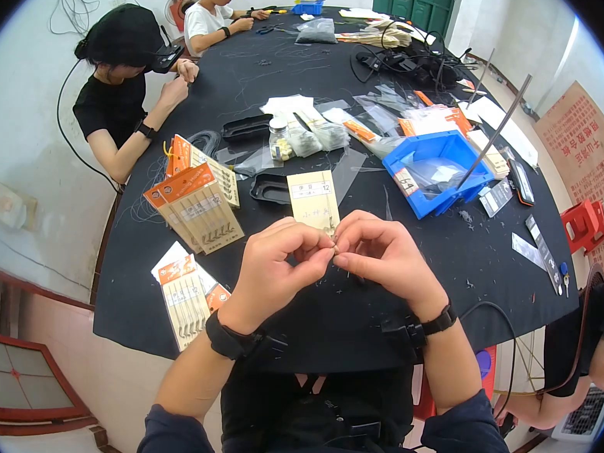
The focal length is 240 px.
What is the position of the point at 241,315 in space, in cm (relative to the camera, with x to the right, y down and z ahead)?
(-6.2, 9.1, 22.5)

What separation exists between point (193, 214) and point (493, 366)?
0.920 metres

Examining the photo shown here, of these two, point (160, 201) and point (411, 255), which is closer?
point (411, 255)

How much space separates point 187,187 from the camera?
0.901 ft

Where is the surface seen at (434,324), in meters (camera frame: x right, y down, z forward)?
(0.154, 0.110, 0.226)

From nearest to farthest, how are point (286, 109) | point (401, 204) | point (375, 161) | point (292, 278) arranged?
point (292, 278) < point (401, 204) < point (375, 161) < point (286, 109)

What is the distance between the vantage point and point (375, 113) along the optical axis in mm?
490

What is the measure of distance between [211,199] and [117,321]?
0.280m

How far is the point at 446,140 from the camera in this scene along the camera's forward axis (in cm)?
37.7

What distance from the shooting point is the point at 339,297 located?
322 millimetres

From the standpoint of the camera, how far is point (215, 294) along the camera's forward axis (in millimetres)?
327

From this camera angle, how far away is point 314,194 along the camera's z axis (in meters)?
0.358

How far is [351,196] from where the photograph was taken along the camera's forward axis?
0.397 m

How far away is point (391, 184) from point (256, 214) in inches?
9.58

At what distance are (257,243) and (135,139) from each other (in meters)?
0.460

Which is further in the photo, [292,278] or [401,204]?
[401,204]

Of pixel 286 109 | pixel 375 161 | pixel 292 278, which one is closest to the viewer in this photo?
pixel 292 278

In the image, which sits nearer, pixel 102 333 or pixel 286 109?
pixel 102 333

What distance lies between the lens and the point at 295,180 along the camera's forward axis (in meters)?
0.355

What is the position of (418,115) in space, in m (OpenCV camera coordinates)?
(0.289, -0.279, 0.492)

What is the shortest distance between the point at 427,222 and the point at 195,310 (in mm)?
402

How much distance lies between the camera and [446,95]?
0.563 m

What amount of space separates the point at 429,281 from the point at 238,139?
42.9 cm
